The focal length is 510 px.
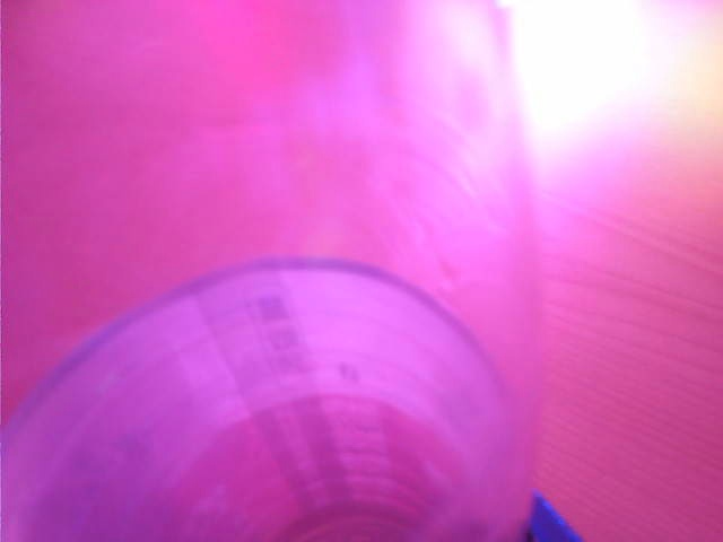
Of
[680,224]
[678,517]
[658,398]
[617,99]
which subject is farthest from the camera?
[617,99]

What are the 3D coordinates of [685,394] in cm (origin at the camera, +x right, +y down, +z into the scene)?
(12.0, 4.7, 19.5)

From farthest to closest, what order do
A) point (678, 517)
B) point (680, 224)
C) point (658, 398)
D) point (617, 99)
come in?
point (617, 99), point (680, 224), point (658, 398), point (678, 517)

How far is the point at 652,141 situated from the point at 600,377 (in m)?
0.18

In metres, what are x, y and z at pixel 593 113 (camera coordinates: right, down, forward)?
(0.146, -0.101, 0.335)

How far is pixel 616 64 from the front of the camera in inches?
14.81

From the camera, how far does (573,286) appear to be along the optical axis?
9.36 inches

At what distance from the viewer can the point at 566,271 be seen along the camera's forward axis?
24.4 centimetres

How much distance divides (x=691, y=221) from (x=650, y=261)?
0.04 metres

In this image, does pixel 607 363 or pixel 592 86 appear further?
pixel 592 86

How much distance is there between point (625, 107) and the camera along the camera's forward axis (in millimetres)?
335

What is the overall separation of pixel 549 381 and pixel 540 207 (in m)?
0.11

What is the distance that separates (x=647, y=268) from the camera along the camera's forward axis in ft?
0.79

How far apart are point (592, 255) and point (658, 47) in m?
0.24

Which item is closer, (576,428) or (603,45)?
(576,428)

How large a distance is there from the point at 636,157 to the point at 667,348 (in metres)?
0.14

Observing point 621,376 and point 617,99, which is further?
point 617,99

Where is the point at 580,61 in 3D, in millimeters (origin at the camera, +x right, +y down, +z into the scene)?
(159, -156, 386)

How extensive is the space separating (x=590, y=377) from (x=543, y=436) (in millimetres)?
33

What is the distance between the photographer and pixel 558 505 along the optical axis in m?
0.17

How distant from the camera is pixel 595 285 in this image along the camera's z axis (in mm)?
237

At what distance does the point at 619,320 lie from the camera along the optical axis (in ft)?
0.73

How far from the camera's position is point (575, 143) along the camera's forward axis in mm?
314
